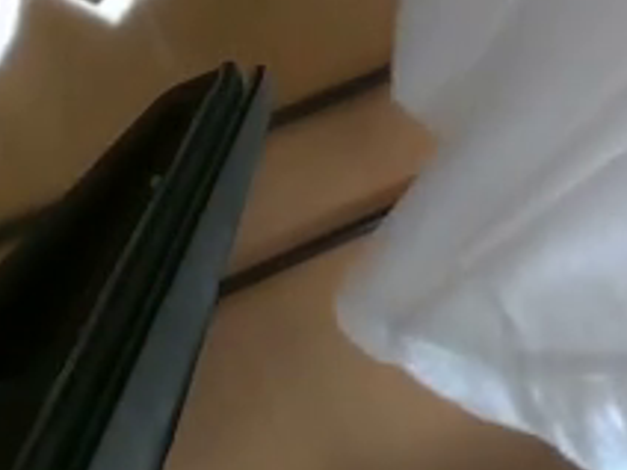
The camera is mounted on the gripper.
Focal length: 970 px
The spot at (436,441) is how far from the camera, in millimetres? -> Looks like 1120 millimetres.
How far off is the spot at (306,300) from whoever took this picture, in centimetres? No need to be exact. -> Roughly 118 centimetres from the viewpoint.
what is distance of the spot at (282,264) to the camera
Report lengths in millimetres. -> That's 1181 millimetres.
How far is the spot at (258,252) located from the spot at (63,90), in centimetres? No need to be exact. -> Roughly 32 centimetres.
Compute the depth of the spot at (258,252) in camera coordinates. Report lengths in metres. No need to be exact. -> Somewhere near 1.20 metres.
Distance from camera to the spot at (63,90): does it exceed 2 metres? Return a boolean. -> false
